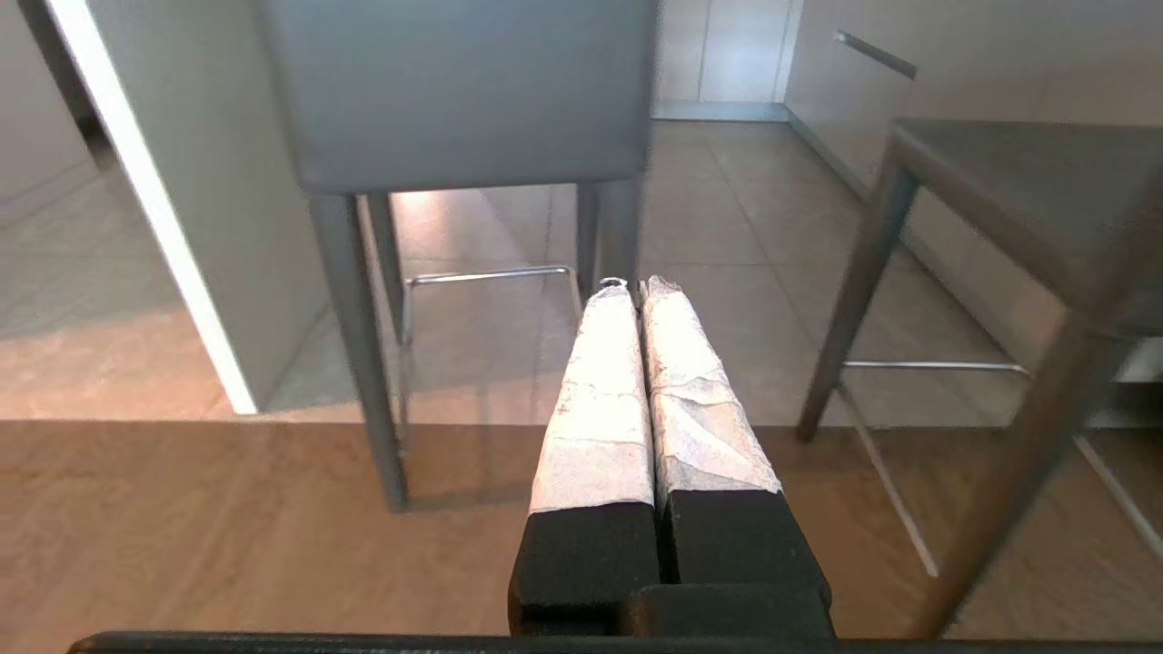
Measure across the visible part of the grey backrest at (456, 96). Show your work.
True size ≈ 35.3 cm
Endpoints: (281, 96), (651, 96)
Size in pixels = 651 - 281 = 370 px
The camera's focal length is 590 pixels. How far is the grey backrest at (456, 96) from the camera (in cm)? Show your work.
Distance = focal length × true size / size in pixels = 590 × 35.3 / 370 = 56.3 cm
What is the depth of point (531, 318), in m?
1.319
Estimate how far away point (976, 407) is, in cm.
111.2
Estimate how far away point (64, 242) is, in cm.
154.0
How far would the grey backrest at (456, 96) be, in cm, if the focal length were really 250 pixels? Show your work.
Distance = focal length × true size / size in pixels = 250 × 35.3 / 370 = 23.9 cm
